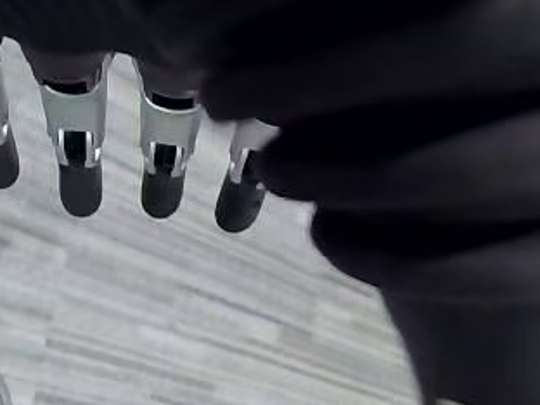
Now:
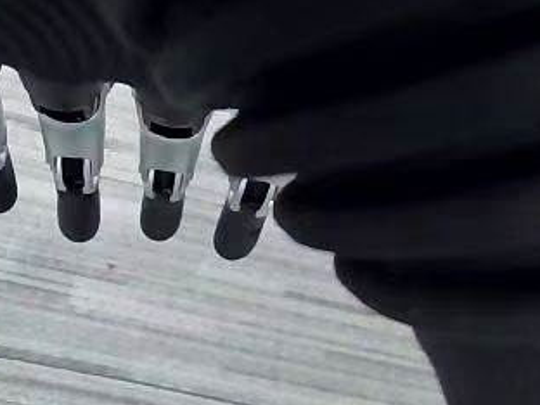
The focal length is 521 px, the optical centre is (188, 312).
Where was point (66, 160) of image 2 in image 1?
moved
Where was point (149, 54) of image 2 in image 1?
on the gripper
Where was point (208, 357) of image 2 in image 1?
[20, 195]
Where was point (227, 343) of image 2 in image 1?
[39, 187]
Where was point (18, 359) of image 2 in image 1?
out of view
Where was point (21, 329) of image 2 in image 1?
out of view
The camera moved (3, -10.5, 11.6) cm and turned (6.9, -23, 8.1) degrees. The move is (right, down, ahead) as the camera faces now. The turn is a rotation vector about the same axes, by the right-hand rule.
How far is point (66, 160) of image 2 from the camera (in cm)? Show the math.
In image 1: it moved, so can't triangulate
Depth by eye ≈ 17.9 cm
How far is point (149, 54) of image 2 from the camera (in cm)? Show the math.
In image 1: it moves with the camera, so can't triangulate
Depth by eye ≈ 6.2 cm
